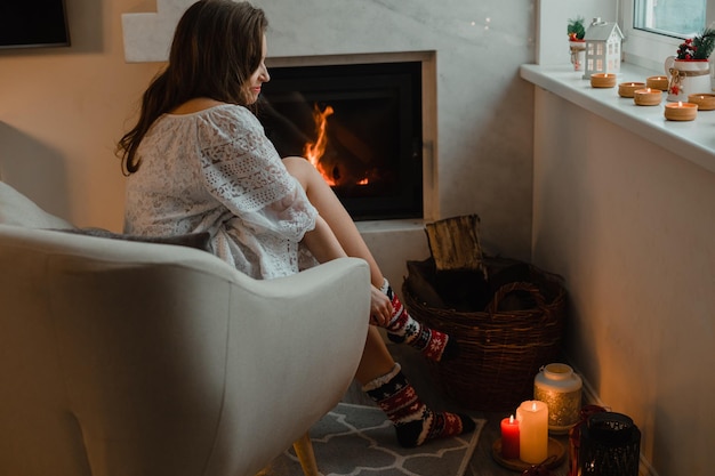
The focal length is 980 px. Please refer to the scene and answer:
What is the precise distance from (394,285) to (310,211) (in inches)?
39.4

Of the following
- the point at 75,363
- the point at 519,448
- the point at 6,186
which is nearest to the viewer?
the point at 75,363

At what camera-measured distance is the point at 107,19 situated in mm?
2975

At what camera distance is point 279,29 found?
2875 millimetres

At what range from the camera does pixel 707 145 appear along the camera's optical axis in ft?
5.78

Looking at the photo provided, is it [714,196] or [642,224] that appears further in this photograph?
[642,224]

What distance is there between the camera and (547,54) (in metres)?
2.91

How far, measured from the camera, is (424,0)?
288 cm

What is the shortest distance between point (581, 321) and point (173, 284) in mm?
1481

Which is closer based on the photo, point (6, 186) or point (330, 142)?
point (6, 186)

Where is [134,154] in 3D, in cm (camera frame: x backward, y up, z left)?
(-218, 19, 50)

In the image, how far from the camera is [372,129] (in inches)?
123

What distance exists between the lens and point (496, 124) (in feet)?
9.84

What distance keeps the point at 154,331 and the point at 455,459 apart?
113 cm

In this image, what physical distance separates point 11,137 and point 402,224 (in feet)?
4.12

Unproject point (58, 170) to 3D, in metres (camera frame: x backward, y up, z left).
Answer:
(-3.09, 0.21, 0.94)

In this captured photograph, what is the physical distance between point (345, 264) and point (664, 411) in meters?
0.77

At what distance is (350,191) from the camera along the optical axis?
3.19m

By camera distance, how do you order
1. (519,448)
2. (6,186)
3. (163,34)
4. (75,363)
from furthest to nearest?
(163,34) → (519,448) → (6,186) → (75,363)

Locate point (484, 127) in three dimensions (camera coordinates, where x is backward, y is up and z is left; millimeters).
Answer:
(-3002, 340, -391)

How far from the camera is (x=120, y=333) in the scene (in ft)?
4.90

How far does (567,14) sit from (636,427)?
133 centimetres
